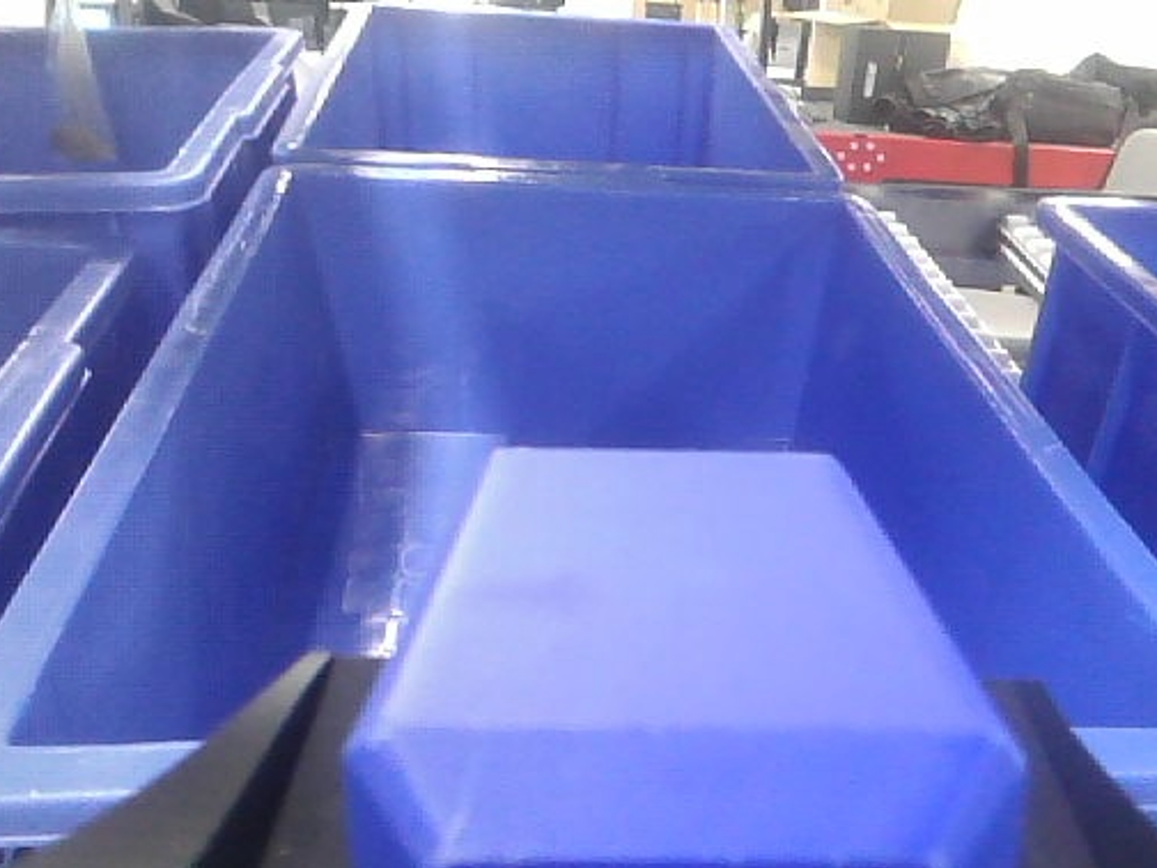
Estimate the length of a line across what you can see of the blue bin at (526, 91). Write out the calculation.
Actual span ≈ 33.7 cm
Edge pixels: (316, 82), (786, 104)
Span in the image = √((786 − 316)² + (104 − 82)²) = 471 px
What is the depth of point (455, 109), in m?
1.068
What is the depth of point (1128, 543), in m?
0.397
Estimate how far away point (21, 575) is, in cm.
39.9
